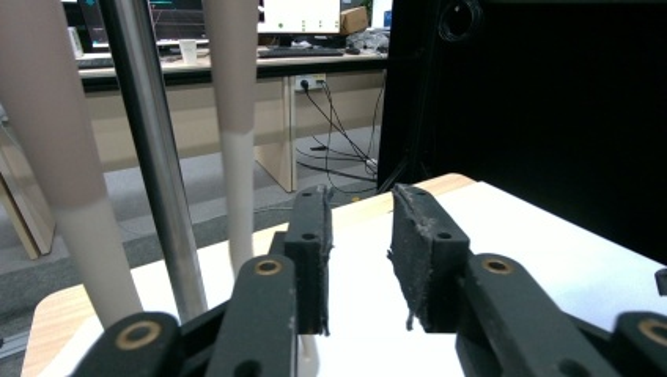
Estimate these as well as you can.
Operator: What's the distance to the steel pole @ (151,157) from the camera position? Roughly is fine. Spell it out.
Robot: six inches
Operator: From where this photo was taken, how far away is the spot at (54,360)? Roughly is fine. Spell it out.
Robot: fourteen inches
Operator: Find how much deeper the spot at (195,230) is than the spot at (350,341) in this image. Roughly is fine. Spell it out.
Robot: fifty-three inches
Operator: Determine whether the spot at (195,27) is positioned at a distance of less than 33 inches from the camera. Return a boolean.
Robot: false
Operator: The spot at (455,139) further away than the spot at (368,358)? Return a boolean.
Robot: true
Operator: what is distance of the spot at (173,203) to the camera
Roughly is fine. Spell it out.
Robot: seven inches
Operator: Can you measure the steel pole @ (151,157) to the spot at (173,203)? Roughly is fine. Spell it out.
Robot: one inch
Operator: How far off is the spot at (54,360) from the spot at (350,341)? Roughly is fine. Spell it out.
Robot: twelve inches
